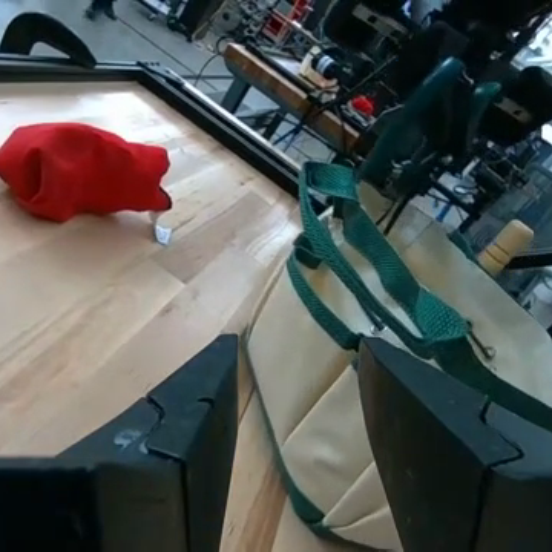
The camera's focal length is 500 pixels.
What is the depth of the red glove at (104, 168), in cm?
37.4
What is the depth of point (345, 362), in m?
0.267
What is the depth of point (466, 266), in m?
0.329
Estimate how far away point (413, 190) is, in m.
0.348
